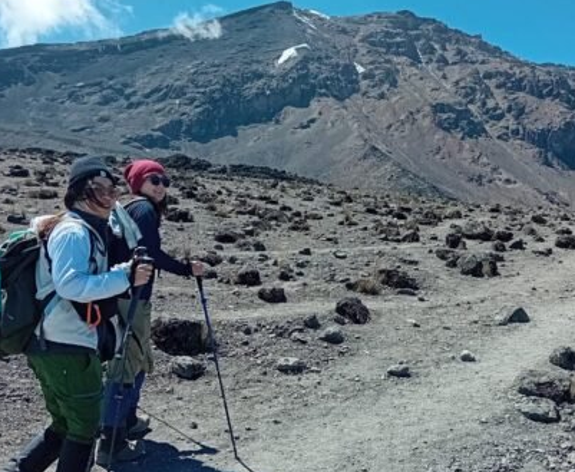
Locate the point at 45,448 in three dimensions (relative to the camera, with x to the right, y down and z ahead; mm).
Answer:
(-1940, 1701, 6272)

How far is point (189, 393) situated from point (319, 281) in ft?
25.8

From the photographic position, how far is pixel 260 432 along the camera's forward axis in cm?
858

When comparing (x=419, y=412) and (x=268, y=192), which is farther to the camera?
(x=268, y=192)

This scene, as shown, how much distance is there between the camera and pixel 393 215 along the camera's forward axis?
36749 millimetres

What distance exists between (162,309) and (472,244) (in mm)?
15846

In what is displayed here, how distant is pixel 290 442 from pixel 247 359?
3.21 metres

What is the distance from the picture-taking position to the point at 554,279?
2005 cm

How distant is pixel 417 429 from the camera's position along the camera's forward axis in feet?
27.3

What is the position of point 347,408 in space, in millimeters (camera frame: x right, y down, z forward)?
(727, 2080, 9337)

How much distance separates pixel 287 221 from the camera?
29.7m

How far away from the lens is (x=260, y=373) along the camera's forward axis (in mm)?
10721

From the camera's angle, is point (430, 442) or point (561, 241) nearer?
point (430, 442)

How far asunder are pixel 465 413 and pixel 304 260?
458 inches

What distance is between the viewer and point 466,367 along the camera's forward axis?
1097 centimetres

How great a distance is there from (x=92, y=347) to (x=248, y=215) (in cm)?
2489

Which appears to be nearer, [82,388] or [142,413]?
[82,388]

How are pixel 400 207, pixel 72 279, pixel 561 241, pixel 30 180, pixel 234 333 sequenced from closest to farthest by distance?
pixel 72 279 → pixel 234 333 → pixel 561 241 → pixel 30 180 → pixel 400 207

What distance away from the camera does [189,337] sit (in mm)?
11303

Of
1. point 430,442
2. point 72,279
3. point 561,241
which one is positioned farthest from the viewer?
point 561,241

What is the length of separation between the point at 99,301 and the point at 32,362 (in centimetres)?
71

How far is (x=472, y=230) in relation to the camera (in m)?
30.2

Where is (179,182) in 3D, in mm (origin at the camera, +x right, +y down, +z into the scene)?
(-5985, -2933, 44292)
